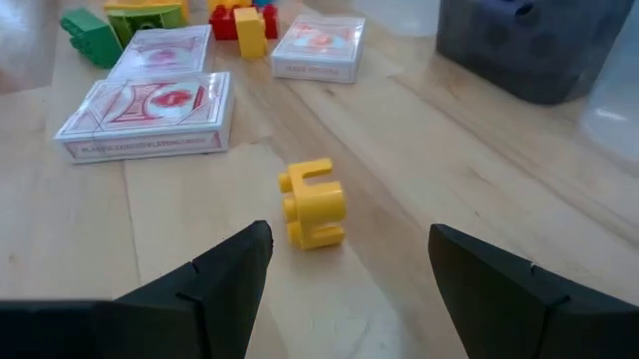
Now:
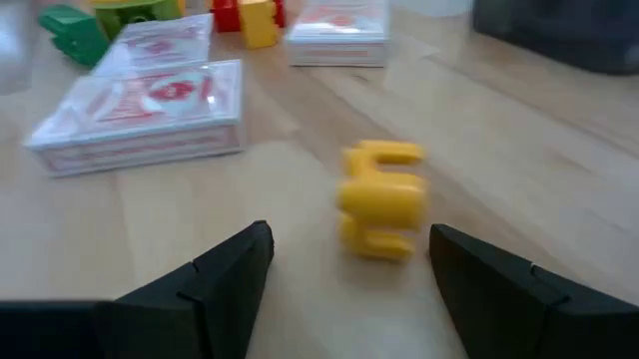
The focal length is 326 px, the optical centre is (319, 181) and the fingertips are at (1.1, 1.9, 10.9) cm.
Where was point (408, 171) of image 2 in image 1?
[336, 179]
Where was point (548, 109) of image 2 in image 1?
[477, 129]
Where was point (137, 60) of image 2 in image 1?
[144, 67]
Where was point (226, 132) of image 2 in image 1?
[211, 135]
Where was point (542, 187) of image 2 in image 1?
[449, 193]
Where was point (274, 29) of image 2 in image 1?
[264, 41]
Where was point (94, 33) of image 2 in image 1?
[108, 39]
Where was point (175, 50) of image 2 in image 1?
[176, 59]
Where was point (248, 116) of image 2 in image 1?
[231, 120]
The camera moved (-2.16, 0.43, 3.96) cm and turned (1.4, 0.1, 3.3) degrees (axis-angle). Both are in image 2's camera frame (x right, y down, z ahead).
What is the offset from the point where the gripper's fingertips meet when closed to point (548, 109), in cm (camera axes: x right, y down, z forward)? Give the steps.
Same point in image 1: (477, 129)
Lens distortion: small
Corrected for the turn = (477, 129) rotated by (-1.4, -0.1, -3.3) degrees = (473, 128)
Parallax in x = 473 − 548 = -75 px
Pixels from centre = 473 − 319 = 154 px
Depth = (focal length × move right − pixels from centre × move ahead) / parallax = (326 × (-2.16) − 154 × 3.96) / (-75) = (-704.16 − 609.84) / (-75) = -1314 / (-75) = 17.5 cm
Right of the camera = (x − centre x) × depth / focal length = (548 − 319) × 17.5 / 326 = 12.3 cm
Down from the camera = (y − centre y) × depth / focal length = (109 − 181) × 17.5 / 326 = -3.9 cm
From the fingertips = (right, down, depth) − fingertips = (12.3, -3.9, 17.5) − (1.1, 1.9, 10.9) = (11.2, -5.8, 6.6) cm
Would the fingertips close on that exact spot? no
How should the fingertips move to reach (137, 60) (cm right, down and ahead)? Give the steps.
Same point in image 1: (144, 67)
Lens distortion: small
Corrected for the turn = (144, 67) rotated by (-1.4, -0.1, -3.3) degrees = (139, 86)
Parallax in y = 86 − 60 = 26 px
Pixels from centre = 86 − 181 = -95 px
Depth = (focal length × move down − pixels from centre × move ahead) / parallax = (326 × 0.43 − (-95) × 3.96) / 26 = (140.18 − (-376.2)) / 26 = 516.38 / 26 = 19.9 cm
Right of the camera ≈ -11.3 cm
Down from the camera ≈ -7.5 cm
From the fingertips = (right, down, depth) − fingertips = (-11.3, -7.5, 19.9) − (1.1, 1.9, 10.9) = (-12.4, -9.4, 9.0) cm
Would the fingertips close on that exact spot? no
